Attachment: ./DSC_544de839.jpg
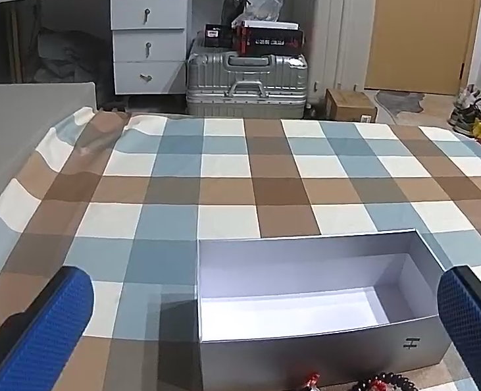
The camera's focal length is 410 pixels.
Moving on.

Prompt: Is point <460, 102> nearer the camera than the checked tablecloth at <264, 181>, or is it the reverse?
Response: The checked tablecloth at <264, 181>

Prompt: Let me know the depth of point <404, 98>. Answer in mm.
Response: 2212 millimetres

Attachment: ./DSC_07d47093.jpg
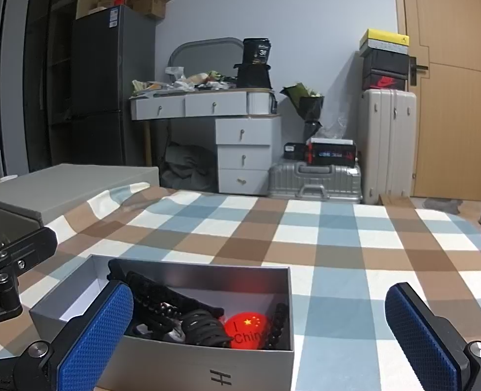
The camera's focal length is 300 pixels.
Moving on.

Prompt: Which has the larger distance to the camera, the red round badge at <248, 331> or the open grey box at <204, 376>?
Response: The red round badge

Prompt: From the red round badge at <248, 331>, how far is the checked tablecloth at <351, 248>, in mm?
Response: 231 millimetres

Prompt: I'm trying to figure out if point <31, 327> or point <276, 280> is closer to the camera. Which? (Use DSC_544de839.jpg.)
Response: Point <31, 327>

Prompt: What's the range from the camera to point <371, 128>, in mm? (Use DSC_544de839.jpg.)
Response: 664 millimetres

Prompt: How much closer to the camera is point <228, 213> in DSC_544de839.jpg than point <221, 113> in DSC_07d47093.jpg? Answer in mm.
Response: 1286 millimetres

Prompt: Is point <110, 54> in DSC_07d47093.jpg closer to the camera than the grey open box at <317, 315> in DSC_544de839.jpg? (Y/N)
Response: N

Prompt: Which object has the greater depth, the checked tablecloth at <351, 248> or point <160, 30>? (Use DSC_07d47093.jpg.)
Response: Point <160, 30>

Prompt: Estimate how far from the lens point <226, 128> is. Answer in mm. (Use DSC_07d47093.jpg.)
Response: 1760 millimetres

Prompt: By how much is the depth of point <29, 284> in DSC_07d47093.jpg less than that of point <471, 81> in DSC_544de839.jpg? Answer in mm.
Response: 1965 millimetres

